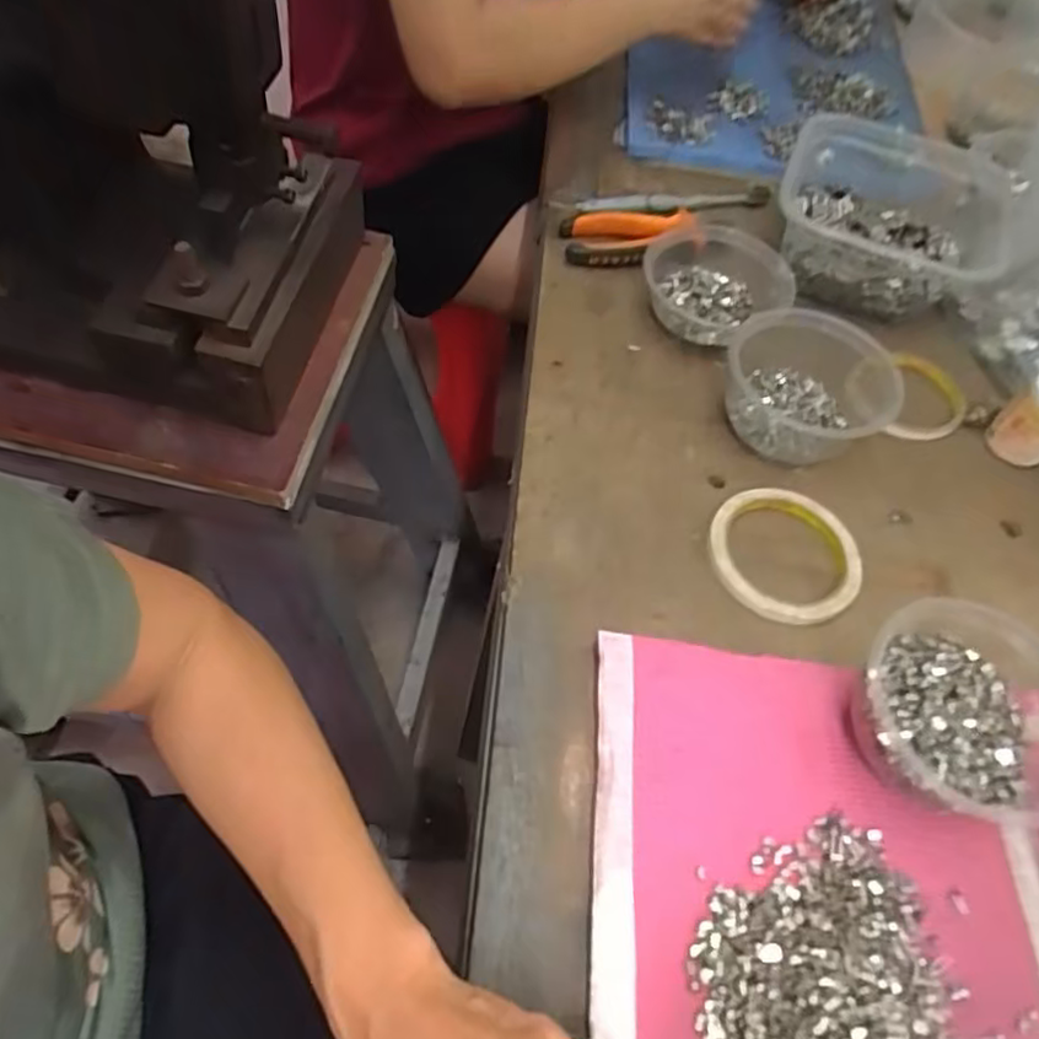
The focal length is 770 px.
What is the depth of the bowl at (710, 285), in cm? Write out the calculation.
Opposite edges: (646, 285), (796, 285)
Actual size ≈ 11.9 cm
Apparent size = 796 − 646 = 150 px
Depth = focal length × actual size ÷ apparent size = 770 × 11.9 ÷ 150 = 61.1 cm
